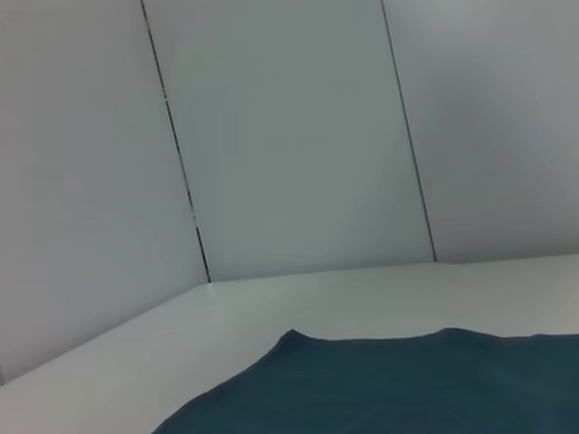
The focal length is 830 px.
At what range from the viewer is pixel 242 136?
1205mm

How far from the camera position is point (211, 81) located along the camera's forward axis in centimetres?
120.9

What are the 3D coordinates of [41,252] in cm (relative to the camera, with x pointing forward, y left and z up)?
(106.9, 31.9, -4.6)

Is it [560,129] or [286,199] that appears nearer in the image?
[560,129]

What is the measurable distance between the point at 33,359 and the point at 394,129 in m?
0.541

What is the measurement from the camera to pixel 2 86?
1034 mm

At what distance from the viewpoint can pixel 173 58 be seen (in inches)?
48.64

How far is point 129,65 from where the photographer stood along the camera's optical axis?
1.215 m

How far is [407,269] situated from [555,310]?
31.2 centimetres

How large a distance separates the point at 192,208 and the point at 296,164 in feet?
0.719

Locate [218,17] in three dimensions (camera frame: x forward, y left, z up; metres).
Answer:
(1.168, 0.101, 0.285)

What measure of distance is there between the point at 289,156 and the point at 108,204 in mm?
264

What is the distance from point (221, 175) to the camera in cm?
124.8

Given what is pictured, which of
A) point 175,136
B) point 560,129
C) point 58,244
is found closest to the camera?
point 560,129

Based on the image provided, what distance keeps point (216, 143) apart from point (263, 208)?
0.122m

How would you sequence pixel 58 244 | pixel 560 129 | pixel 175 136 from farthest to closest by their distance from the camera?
pixel 175 136, pixel 58 244, pixel 560 129

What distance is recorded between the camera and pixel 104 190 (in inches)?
45.70

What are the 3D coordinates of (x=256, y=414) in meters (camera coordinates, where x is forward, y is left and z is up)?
(0.698, 0.027, -0.163)

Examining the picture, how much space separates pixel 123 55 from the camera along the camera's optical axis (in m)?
1.205

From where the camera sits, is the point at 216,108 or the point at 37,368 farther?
the point at 216,108

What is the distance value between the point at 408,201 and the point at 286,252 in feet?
0.724

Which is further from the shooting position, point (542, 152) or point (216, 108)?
point (216, 108)

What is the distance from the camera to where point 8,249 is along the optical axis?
1029mm
